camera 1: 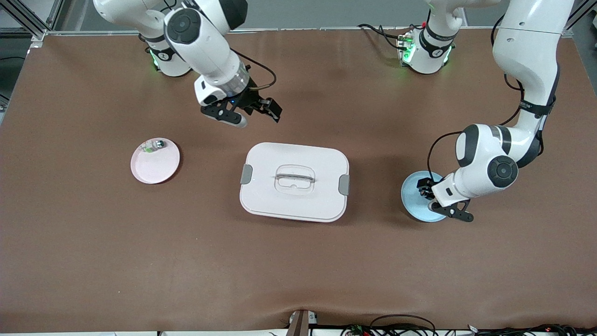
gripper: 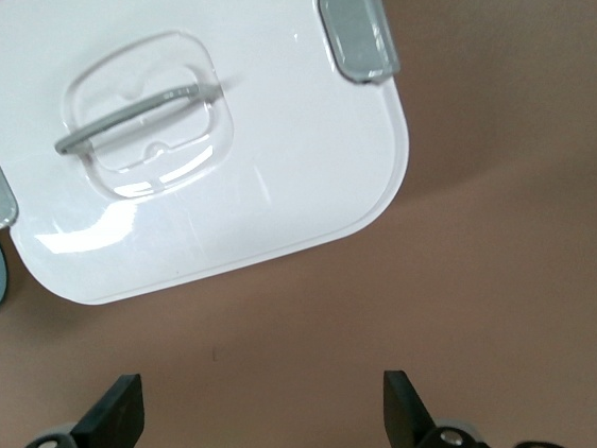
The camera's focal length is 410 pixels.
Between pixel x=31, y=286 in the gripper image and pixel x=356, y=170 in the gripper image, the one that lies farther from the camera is pixel x=31, y=286 in the gripper image.
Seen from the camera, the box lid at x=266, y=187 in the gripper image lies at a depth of 27.5 centimetres.
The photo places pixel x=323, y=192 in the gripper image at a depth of 26.6 centimetres.
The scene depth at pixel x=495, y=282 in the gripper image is 40.4 centimetres.
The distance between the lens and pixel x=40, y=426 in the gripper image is 61.6 centimetres.
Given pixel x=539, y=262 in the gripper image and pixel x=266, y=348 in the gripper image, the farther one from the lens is pixel x=266, y=348 in the gripper image.
